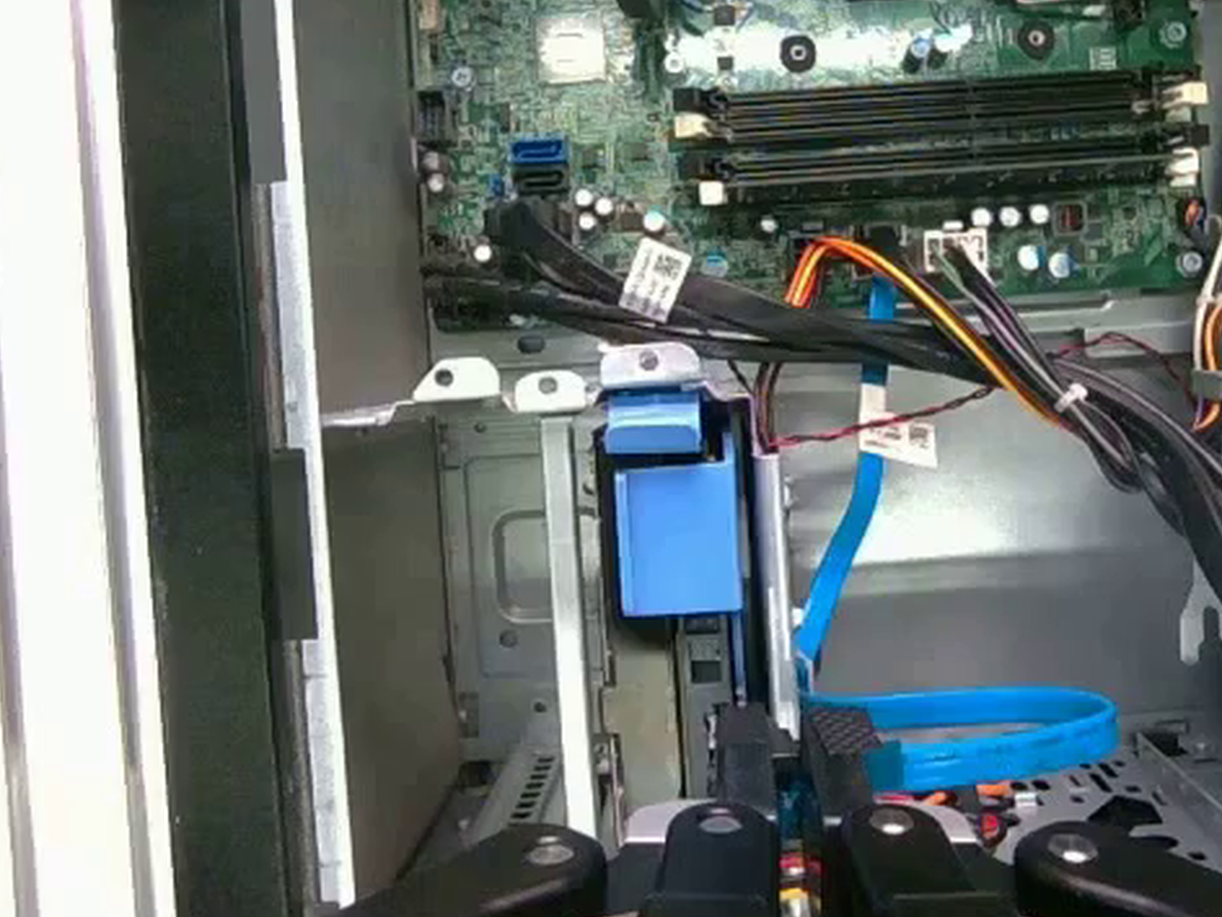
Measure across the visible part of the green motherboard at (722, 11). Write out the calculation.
Real size ≈ 24.2 cm
Endpoints: (412, 11), (1189, 11)
Size in pixels = 1189 - 412 = 777 px
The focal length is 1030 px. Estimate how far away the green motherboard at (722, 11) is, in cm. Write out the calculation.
Distance = focal length × real size / size in pixels = 1030 × 24.2 / 777 = 32.1 cm
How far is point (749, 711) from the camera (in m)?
0.16
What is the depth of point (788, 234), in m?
0.30
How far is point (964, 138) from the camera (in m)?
0.32
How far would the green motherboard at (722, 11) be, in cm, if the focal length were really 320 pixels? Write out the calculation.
Distance = focal length × real size / size in pixels = 320 × 24.2 / 777 = 10.0 cm
